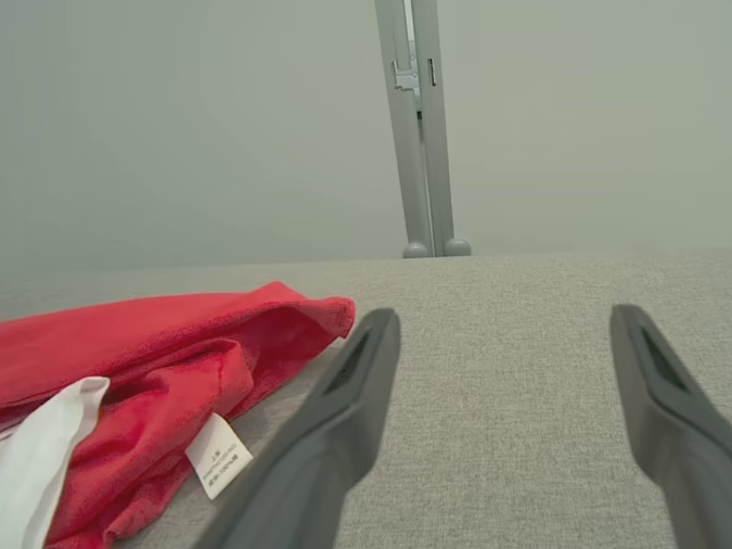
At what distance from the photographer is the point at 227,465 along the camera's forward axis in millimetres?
278

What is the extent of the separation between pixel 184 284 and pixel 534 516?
1.182ft

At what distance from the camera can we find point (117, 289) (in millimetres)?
501

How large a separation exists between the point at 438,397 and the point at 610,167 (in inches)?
20.50

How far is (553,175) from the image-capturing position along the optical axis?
0.69 m

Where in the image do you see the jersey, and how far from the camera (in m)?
[10, 401], 0.285 m

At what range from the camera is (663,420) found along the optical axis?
0.07m

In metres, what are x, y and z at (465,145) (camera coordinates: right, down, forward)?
(0.132, -0.171, 0.700)

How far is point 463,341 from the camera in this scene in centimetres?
34.0

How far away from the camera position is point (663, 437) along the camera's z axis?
74mm

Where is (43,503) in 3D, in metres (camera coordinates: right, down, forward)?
(-0.129, 0.094, 0.244)

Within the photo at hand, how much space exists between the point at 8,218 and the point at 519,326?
2.518 ft

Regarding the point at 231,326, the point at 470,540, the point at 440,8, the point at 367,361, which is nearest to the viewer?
the point at 367,361

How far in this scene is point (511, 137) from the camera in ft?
2.25

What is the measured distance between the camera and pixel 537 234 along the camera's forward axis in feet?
2.43

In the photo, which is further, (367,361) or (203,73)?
(203,73)

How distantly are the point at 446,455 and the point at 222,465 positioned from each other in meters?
0.11

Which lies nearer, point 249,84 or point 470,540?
point 470,540
